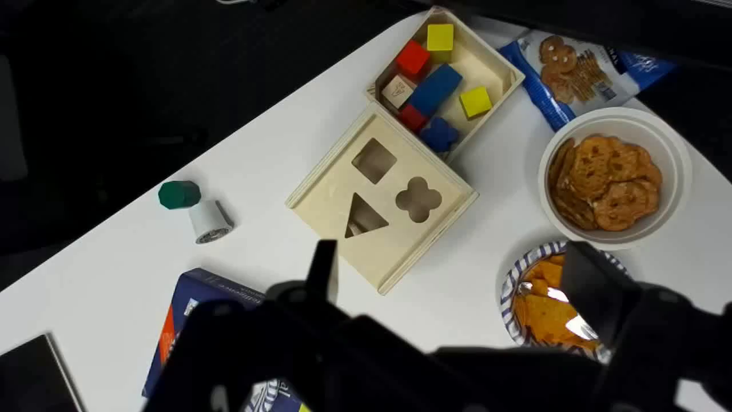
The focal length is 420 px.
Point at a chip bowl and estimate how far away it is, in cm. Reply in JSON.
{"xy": [633, 125], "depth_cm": 45.4}
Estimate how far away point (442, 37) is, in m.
0.48
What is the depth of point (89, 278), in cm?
65.3
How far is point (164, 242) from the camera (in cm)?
62.3
